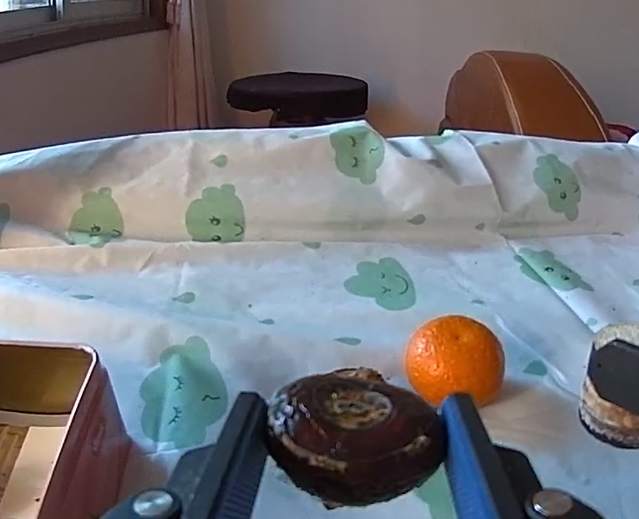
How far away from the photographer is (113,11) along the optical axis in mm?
1801

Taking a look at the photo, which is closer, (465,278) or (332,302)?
(332,302)

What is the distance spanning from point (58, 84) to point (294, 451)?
174.7 cm

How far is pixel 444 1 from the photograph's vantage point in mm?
2144

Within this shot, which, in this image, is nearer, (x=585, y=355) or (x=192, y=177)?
(x=585, y=355)

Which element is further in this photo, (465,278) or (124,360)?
(465,278)

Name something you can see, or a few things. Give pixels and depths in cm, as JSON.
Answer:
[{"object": "dark brown wrinkled fruit", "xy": [356, 440], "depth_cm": 10.2}]

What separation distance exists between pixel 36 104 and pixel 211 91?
1015mm

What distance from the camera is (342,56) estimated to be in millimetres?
2351

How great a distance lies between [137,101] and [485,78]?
139.0 cm

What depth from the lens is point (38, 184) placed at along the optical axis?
0.357 meters

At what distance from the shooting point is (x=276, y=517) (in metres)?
0.170

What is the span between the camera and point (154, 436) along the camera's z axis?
7.99 inches

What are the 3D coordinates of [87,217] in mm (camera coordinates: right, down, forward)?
(-174, -32, 355)

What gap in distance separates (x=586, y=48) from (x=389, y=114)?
1.057m

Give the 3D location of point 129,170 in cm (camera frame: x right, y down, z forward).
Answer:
(-14.7, -6.9, 37.2)

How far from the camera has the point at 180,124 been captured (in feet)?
7.455

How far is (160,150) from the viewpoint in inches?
15.19
